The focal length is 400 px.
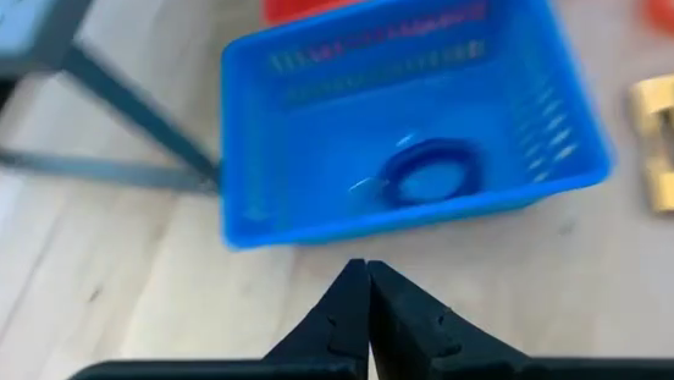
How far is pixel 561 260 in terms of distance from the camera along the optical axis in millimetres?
184

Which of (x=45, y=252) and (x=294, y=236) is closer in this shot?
(x=294, y=236)

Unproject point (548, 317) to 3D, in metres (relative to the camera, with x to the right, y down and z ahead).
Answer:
(0.096, 0.057, 0.177)

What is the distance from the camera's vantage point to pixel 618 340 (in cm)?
16.8

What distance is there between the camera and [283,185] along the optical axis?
0.231 m

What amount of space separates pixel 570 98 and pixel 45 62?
0.697 ft

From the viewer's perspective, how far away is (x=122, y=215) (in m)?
0.257

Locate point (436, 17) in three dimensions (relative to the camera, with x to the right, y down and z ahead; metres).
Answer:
(0.050, -0.087, 0.203)

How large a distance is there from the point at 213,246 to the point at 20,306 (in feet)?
0.469

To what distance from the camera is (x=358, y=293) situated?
3.22 inches

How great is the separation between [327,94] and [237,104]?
0.058 m

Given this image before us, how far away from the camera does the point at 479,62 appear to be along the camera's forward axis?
0.227 meters

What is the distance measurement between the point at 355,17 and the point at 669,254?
18.1 centimetres

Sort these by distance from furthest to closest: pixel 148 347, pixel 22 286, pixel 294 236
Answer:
1. pixel 22 286
2. pixel 148 347
3. pixel 294 236

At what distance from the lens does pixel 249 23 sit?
29.0 centimetres

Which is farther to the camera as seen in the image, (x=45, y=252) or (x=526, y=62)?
(x=45, y=252)

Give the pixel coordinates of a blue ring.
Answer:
(430, 175)

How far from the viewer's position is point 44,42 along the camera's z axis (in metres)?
0.155
